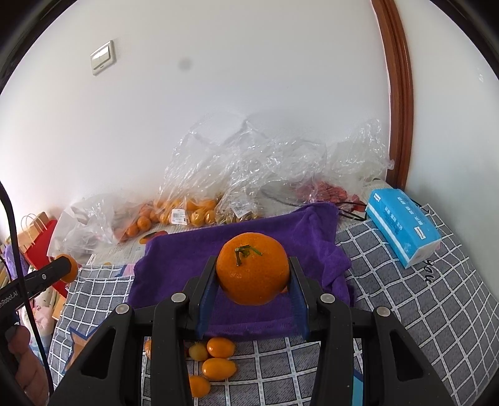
Input: Where the purple towel at pixel (174, 258) currently is, that's where the blue tissue pack at pixel (409, 233) should go; what's the move in the camera's left/right, up/down and forward/back directions?
Output: Left 40.2 centimetres, then down 5.9 centimetres, then forward 12.7 centimetres.
Input: Does the larger orange at pixel (252, 262) exceed the width that fits between gripper fingers opened to 6 centimetres? (Y/N)
Output: N.
Input: Getting the larger orange at pixel (252, 262) to the blue tissue pack at pixel (409, 233) means moving it which way on screen, right or left?
Output: Right.
Input: The larger orange at pixel (252, 262) stays put while the purple towel at pixel (174, 258) is moved to it. Is that move closer to the camera or farther from the camera?
Output: Closer.
